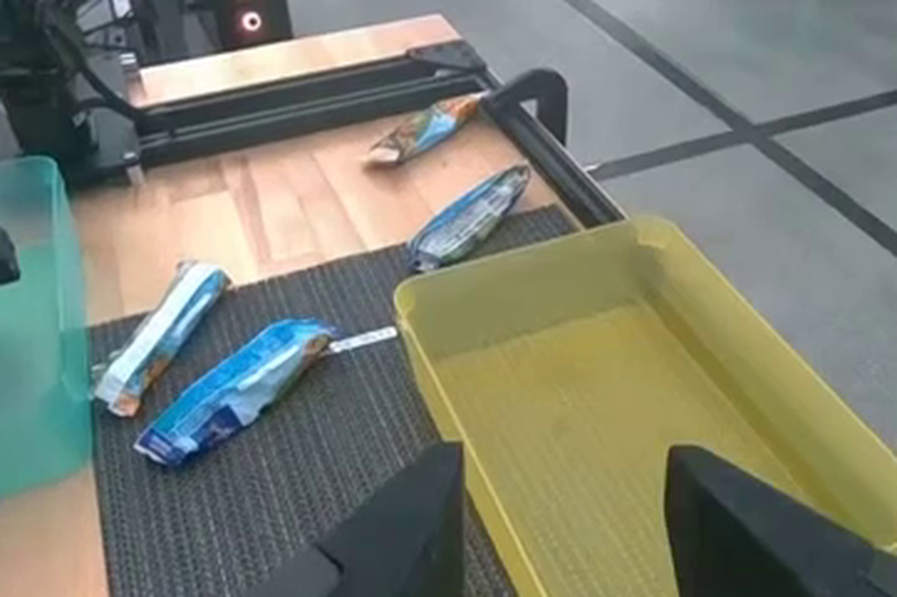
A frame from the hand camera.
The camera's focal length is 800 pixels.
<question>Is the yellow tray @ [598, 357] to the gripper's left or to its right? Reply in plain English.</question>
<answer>From the hand's current position, the yellow tray is to the right.</answer>
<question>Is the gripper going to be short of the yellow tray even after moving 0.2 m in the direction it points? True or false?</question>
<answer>True.</answer>
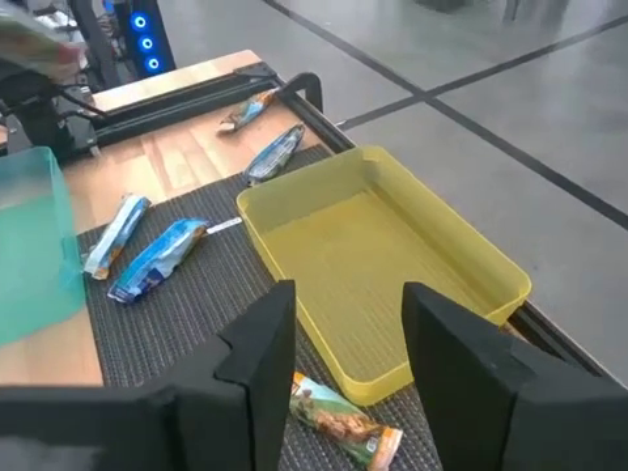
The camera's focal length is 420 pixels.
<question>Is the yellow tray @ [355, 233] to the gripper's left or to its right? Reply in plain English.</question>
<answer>From the hand's current position, the yellow tray is to the right.</answer>
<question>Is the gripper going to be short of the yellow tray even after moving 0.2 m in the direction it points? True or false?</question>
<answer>True.</answer>
